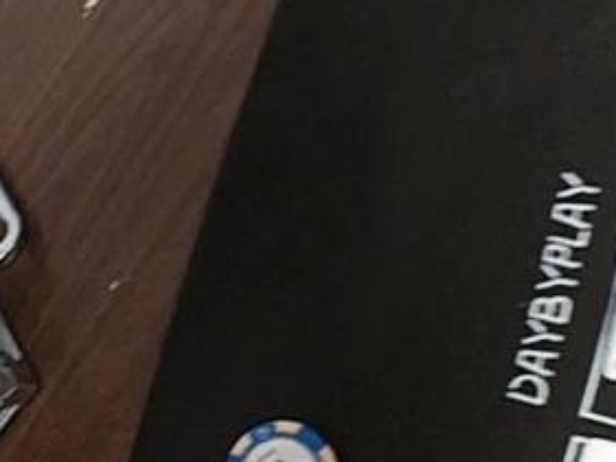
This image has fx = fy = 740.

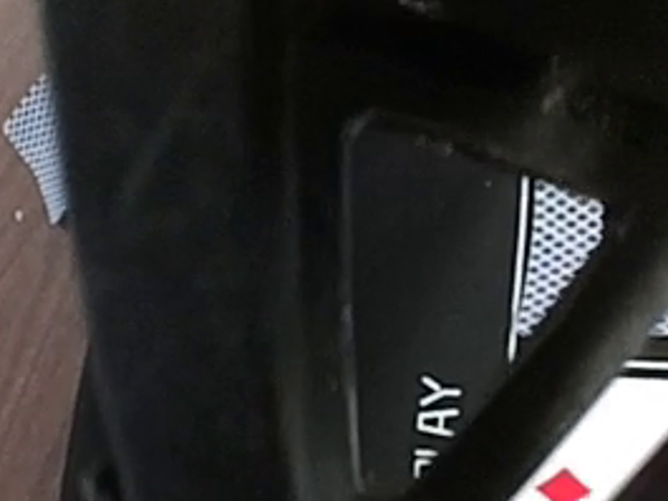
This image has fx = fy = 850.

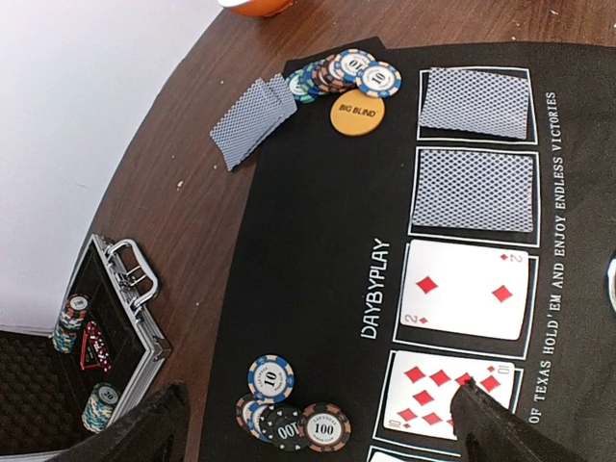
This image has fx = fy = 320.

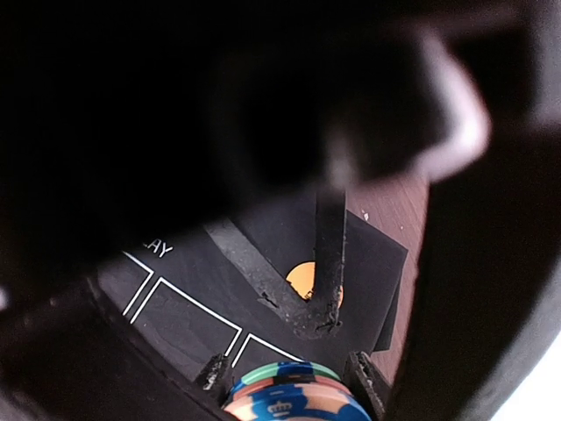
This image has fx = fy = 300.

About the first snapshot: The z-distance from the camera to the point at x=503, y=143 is 23.3 cm.
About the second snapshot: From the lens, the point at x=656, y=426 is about 20.1 cm away.
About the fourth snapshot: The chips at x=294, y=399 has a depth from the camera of 6.0 cm.
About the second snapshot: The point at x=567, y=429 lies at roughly 9.4 cm from the camera.
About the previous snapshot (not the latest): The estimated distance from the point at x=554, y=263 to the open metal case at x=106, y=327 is 48.6 cm.
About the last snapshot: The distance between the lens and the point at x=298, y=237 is 26.0 cm.
